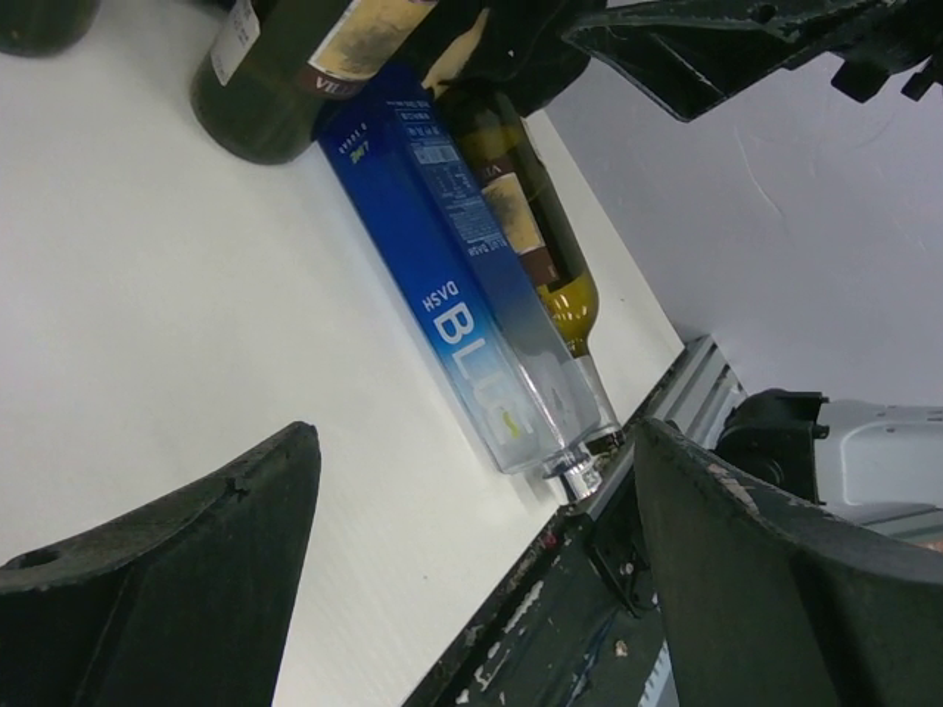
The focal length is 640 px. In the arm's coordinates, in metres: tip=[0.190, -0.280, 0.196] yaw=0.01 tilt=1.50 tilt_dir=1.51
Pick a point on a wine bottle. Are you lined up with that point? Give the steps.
Wine bottle: pixel (296, 52)
Spot straight below the gripper: (182, 586)
Gap right in the picture ≈ -0.037 m (as if seen from straight overhead; perspective puts the point's pixel right of the landing spot)
Gap up in the picture ≈ 0.232 m
Picture right, in the arm's axes = (cos(yaw), sin(yaw)) = (cos(0.01), sin(0.01)) = (1.000, 0.010)
Picture up, in the arm's axes = (-sin(yaw), cos(yaw)) = (-0.010, 1.000)
Move = gap right × picture right + gap up × picture up = -0.037 × (1.000, 0.010) + 0.232 × (-0.010, 1.000) = (-0.039, 0.232) m
Target = tip + move = (0.190, -0.280) + (-0.039, 0.232) = (0.151, -0.048) m
Distance to move = √((-0.039)² + 0.232²) = 0.235 m
Lined up (within 0.02 m)? 0.235 ≥ 0.02, so no
